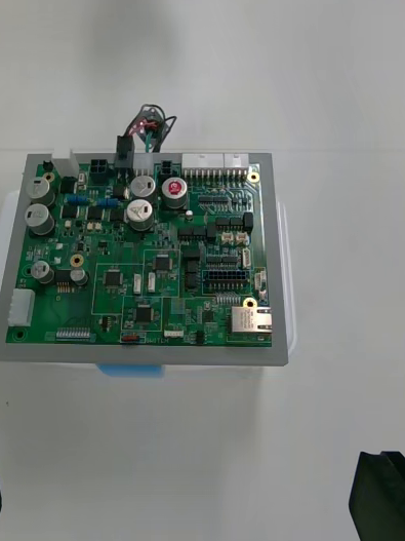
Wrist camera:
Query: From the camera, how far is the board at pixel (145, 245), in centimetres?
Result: about 28.0 centimetres
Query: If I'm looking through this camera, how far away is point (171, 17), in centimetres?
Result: about 58.4 centimetres
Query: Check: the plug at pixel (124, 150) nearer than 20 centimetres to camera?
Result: no
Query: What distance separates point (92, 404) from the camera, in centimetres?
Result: about 37.7 centimetres
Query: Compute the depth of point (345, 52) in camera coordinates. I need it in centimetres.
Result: about 55.7 centimetres
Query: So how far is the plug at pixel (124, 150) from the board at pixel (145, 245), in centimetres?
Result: about 7.4 centimetres
